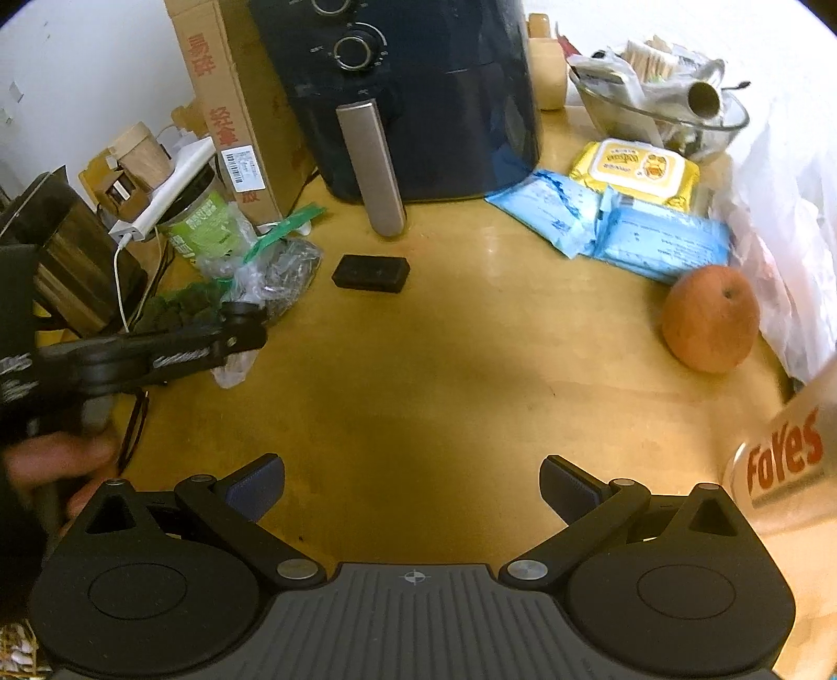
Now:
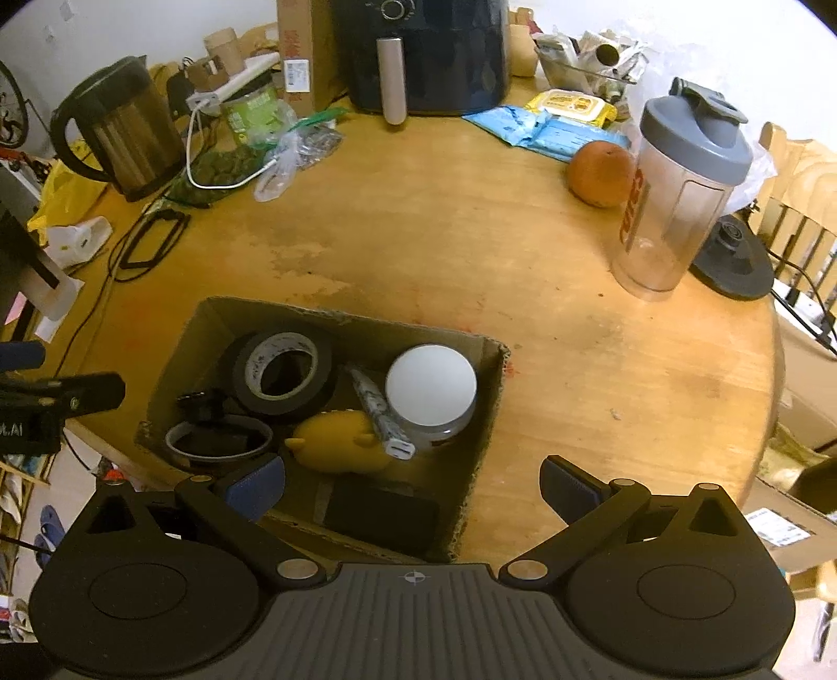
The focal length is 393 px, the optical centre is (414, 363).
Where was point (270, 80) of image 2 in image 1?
[212, 178]
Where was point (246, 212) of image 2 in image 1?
[210, 405]
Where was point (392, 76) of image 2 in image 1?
[370, 166]
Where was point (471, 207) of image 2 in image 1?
[523, 406]
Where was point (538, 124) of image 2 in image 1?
[602, 215]
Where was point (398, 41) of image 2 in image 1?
[369, 106]
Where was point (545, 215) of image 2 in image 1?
[634, 407]
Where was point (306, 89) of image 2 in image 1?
[261, 185]
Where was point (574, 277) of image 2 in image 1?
hidden
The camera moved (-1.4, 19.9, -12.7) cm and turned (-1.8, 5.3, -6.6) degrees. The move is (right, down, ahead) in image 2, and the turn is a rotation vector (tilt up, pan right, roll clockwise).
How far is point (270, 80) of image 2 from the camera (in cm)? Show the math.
Same point in image 1: (212, 178)
Lens distortion: too large to triangulate
Depth by eye ≈ 47.4 cm
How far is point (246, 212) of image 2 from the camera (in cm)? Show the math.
Same point in image 1: (210, 405)
Lens distortion: too large to triangulate
Depth by eye ≈ 45.0 cm
